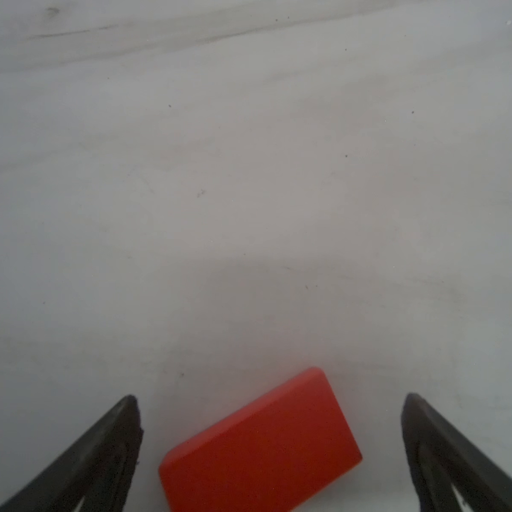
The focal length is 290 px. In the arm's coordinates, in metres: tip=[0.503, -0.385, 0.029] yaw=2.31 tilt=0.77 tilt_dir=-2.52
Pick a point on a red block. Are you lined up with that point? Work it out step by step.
Red block: pixel (262, 443)
Going straight down, the gripper lands at: (268, 412)
Gap right in the picture ~ -0.002 m
Gap up in the picture ~ -0.009 m
Picture right, in the arm's axes = (cos(yaw), sin(yaw)) = (cos(2.31), sin(2.31)) = (-0.674, 0.739)
Picture up, in the arm's axes = (-sin(yaw), cos(yaw)) = (-0.739, -0.674)
Move = gap right * picture right + gap up * picture up = -0.002 * (-0.674, 0.739) + (-0.009) * (-0.739, -0.674) = (0.008, 0.005) m
New position = tip + move = (0.503, -0.385) + (0.008, 0.005) = (0.511, -0.380) m
Distance to move = sqrt(0.008**2 + 0.005**2) = 0.009 m
Lined up (within 0.02 m)? 0.009 < 0.02, so yes
